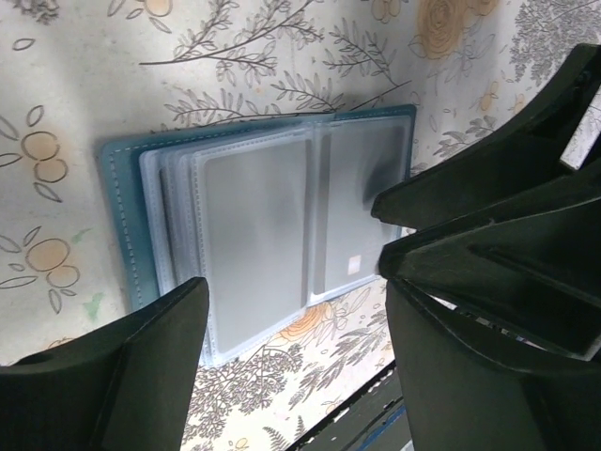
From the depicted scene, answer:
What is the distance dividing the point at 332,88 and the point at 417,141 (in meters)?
0.075

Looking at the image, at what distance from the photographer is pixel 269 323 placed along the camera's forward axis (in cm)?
18.7

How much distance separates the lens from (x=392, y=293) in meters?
0.137

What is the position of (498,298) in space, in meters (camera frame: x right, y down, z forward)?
(0.076, 0.028, 0.153)

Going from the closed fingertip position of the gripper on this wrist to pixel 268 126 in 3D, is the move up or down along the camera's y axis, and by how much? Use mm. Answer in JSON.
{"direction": "up", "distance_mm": 61}

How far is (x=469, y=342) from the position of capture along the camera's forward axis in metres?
0.083

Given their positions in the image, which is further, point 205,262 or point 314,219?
point 314,219

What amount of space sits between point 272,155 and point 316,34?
57 mm

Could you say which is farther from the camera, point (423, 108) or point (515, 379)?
point (423, 108)

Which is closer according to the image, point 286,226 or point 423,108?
point 286,226

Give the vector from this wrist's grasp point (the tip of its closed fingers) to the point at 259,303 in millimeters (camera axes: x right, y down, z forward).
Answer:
(-17, 14, 29)

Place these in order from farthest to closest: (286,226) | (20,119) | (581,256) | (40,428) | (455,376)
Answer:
(286,226) > (581,256) > (20,119) > (455,376) > (40,428)

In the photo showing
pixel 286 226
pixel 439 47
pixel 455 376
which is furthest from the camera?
pixel 439 47

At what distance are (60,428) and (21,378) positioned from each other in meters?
0.014

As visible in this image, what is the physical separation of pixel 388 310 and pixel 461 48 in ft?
0.554

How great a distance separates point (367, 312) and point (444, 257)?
0.127 m

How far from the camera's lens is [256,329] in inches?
7.20

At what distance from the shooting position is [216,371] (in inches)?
7.98

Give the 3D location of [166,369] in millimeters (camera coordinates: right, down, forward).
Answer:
(-34, 37, 102)

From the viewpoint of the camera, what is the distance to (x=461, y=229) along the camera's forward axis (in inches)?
5.68

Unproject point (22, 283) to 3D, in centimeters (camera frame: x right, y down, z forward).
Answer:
(-9.3, 1.9, 13.4)

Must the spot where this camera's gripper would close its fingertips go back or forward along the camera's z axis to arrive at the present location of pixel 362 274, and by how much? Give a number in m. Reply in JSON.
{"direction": "forward", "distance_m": 0.082}

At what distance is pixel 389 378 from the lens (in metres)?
0.319

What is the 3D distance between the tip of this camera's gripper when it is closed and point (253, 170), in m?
0.045

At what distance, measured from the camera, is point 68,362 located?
70 mm

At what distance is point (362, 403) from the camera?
1.008 feet

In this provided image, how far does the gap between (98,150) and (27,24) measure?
0.039 metres
